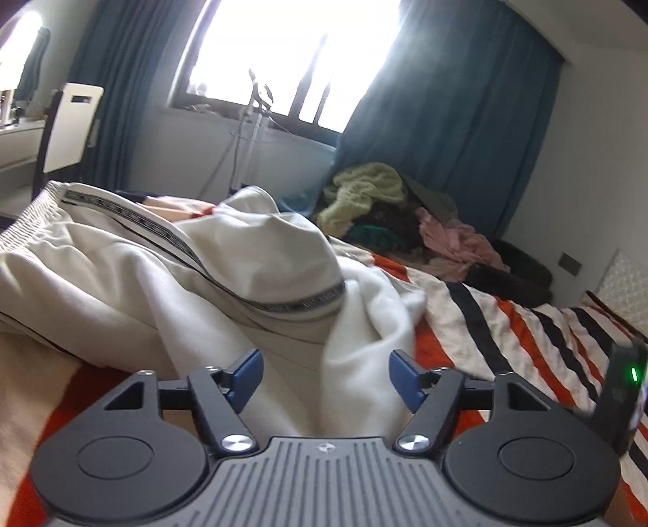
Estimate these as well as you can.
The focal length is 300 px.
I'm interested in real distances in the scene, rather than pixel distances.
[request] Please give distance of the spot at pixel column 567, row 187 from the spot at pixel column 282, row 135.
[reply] roughly 1.88 meters
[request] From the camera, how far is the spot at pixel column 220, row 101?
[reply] It's about 1.48 meters away.
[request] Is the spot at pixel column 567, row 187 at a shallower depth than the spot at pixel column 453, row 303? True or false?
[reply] false
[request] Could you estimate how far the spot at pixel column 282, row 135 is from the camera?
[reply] 1.55 meters, roughly.
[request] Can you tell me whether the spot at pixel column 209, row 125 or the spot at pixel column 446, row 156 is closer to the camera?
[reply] That would be the spot at pixel column 209, row 125.
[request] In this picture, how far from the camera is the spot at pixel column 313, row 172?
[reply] Approximately 1.68 meters.
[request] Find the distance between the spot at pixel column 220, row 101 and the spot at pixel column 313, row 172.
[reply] 0.73 meters or so.
